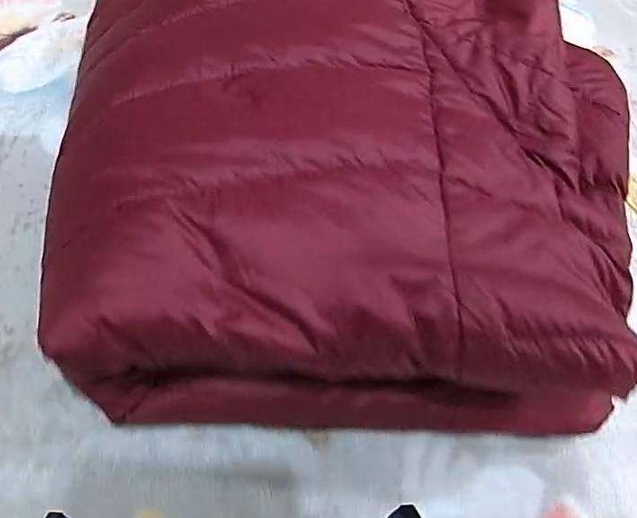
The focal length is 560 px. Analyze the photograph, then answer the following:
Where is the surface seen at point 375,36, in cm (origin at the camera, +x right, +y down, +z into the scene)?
(2.6, -9.2, 21.6)

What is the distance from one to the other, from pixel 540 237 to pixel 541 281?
1.7 centimetres

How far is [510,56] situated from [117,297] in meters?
0.19

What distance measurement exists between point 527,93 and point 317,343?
143 millimetres

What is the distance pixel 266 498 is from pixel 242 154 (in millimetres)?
123

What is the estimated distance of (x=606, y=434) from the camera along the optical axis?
224mm

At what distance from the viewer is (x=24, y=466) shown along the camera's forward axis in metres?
0.19

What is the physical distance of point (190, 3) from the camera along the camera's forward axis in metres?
0.24

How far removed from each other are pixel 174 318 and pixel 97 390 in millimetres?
55

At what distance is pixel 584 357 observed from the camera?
0.16 metres

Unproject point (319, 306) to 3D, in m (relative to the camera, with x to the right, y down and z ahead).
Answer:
(0.000, 0.014, 0.160)

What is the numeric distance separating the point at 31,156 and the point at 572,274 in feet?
0.97

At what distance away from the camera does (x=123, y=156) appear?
185mm

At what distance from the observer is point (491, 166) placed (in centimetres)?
19.1

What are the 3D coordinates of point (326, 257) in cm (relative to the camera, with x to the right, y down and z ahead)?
(0.2, -0.1, 16.4)

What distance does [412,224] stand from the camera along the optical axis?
17.1cm

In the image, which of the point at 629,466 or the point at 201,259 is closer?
the point at 201,259

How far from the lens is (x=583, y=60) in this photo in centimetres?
26.6

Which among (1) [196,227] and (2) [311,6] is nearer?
(1) [196,227]

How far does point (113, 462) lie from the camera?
0.633 ft
